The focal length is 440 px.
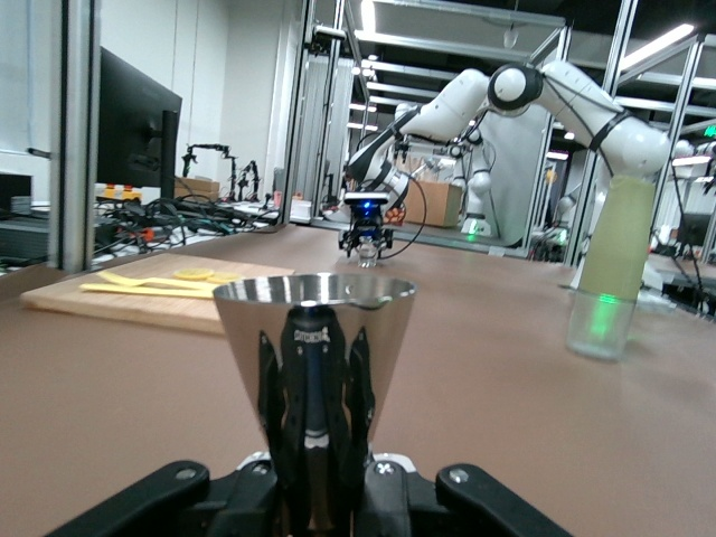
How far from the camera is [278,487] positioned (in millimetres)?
109

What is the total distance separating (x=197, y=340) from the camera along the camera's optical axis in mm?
436

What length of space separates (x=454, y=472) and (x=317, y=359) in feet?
0.18

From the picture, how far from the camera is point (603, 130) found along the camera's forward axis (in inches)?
37.47

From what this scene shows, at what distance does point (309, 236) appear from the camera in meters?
1.52

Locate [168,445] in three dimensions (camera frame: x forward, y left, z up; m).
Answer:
(0.267, 0.120, -0.107)

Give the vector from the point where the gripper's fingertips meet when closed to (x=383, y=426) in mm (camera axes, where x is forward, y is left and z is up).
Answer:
(161, -26, -53)

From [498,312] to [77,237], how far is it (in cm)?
65.5

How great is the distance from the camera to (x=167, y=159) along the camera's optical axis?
1.28 metres

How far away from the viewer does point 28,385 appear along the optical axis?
1.022 ft

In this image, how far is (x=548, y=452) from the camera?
1.050 ft

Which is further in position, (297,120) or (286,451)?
(297,120)

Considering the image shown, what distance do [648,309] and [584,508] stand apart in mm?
883

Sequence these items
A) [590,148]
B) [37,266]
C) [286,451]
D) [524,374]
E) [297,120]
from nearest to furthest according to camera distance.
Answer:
[286,451] → [524,374] → [37,266] → [590,148] → [297,120]

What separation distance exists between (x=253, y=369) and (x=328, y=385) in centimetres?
1.7

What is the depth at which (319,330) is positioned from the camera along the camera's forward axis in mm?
89

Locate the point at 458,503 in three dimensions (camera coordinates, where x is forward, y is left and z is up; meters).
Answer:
(0.106, -0.024, -0.057)

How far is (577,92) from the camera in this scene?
96.8 centimetres

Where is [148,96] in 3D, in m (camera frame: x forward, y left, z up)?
(1.233, 0.614, 0.507)

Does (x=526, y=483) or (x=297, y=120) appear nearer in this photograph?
(x=526, y=483)

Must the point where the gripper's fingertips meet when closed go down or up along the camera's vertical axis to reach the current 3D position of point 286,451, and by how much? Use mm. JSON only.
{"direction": "up", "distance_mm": 21}

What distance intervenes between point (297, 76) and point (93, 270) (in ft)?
4.41

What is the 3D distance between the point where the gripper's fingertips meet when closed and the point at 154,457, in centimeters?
15.2

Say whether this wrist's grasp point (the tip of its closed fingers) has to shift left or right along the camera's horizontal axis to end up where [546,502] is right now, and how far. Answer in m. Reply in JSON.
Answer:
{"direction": "right", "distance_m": 0.123}

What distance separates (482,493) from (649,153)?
101.9 cm

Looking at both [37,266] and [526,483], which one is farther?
[37,266]

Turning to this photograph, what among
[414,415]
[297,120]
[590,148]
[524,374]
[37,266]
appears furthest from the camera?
[297,120]
